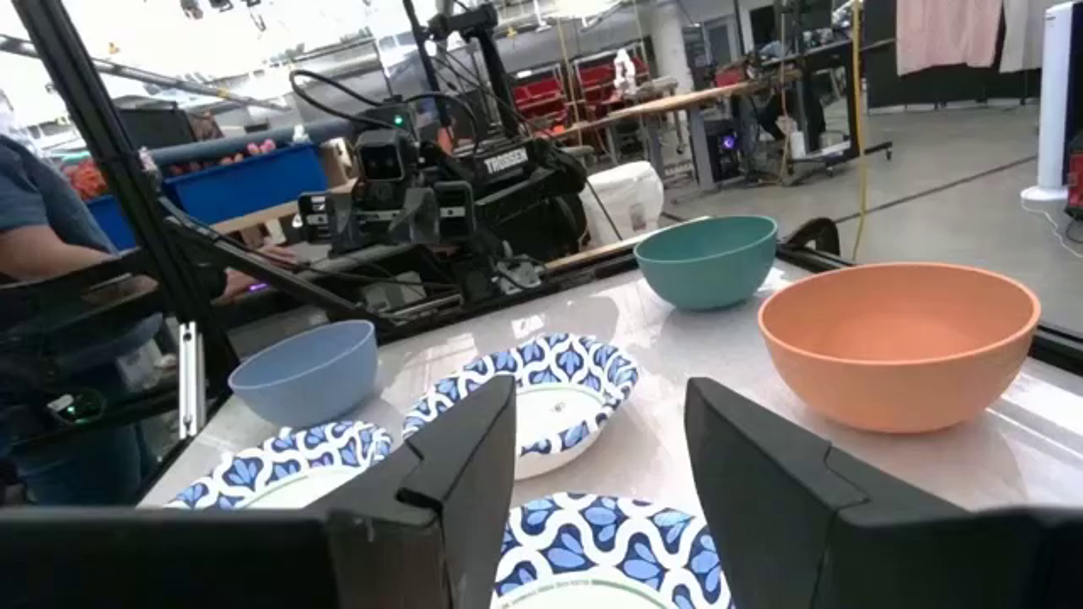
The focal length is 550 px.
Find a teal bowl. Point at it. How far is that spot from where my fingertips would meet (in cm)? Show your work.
Where the fingertips would meet: pixel (594, 400), depth ≈ 10.9 cm
Teal bowl: pixel (689, 273), depth ≈ 56.1 cm
Ahead = object depth − fingertip depth = 56.1 − 10.9 = 45.2 cm
Right of the fingertips ≈ 14.2 cm
Down from the fingertips ≈ -5.3 cm
Distance = √(ahead² + right² + down²) = √(45.2² + 14.2² + (-5.3)²) = 47.7 cm
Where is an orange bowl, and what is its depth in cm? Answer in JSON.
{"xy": [897, 339], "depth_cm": 39.3}
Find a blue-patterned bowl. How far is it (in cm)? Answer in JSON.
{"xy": [577, 374], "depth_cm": 47.8}
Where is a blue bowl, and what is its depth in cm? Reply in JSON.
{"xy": [307, 379], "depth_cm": 53.4}
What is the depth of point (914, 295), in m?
0.399
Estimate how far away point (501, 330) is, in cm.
67.6
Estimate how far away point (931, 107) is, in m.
4.653
